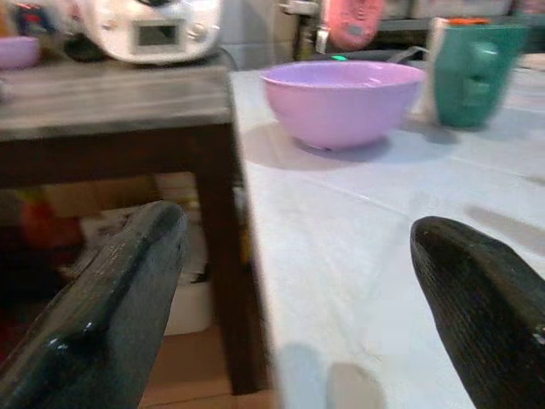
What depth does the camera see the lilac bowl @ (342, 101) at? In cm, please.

Approx. 25.7cm

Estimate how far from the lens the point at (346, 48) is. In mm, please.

Approx. 702mm

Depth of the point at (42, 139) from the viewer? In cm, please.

Approx. 44.0cm

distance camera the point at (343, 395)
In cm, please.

Approx. 11.9cm

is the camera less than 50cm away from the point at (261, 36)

No

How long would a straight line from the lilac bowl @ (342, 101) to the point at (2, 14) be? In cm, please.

Approx. 106.8cm

